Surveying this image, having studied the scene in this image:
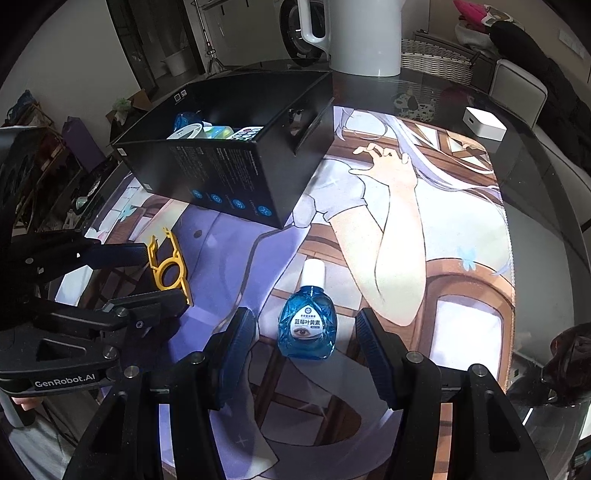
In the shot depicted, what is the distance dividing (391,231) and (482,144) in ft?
0.68

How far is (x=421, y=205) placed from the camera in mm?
159

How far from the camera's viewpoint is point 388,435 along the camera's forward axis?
83mm

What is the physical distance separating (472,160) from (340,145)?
14.4 centimetres

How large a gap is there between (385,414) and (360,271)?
3.46 inches

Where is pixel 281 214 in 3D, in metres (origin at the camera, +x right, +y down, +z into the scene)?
(-0.009, -0.017, 0.154)

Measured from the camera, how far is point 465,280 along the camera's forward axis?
123mm

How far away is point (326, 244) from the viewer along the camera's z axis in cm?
15.1

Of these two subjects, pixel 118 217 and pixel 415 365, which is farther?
pixel 118 217

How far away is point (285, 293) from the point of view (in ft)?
0.45

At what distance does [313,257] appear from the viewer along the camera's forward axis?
148 millimetres

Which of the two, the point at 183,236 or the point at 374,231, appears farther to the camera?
the point at 183,236

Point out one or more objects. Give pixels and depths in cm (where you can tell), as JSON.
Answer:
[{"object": "small blue eye-drop bottle", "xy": [307, 326], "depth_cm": 10.7}, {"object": "small white block", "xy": [484, 126], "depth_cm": 19.5}, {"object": "black box", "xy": [226, 171], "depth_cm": 12.9}, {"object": "white kettle", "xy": [362, 31]}]

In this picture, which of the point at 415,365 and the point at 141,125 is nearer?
the point at 415,365

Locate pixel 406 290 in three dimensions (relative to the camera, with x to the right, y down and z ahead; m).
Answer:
(0.067, 0.030, 0.127)

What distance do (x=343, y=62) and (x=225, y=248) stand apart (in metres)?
0.40

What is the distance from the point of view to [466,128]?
21.9 centimetres

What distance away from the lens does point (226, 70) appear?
1.83 metres
